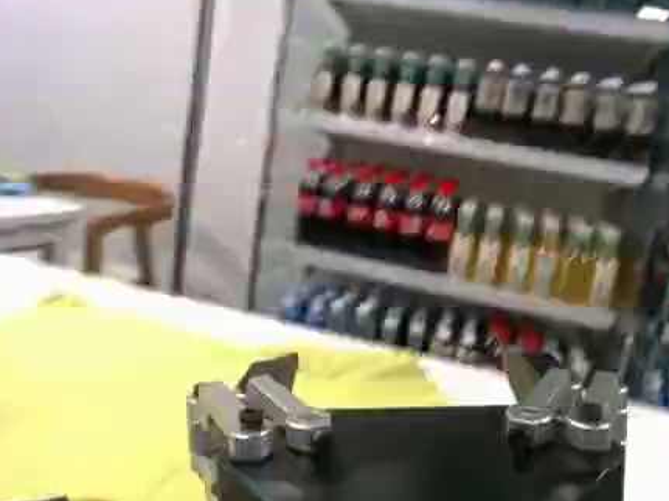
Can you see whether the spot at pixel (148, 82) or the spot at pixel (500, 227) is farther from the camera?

The spot at pixel (148, 82).

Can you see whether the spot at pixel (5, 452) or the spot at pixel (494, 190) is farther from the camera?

The spot at pixel (494, 190).

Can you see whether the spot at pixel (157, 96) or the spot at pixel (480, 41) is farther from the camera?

The spot at pixel (157, 96).

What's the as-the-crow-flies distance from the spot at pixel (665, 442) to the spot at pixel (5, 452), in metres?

0.49 m.

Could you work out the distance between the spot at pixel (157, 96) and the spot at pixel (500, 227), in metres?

1.59 m.

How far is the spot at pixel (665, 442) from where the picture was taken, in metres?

0.42 m.

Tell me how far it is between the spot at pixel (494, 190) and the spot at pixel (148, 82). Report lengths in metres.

1.57 m.

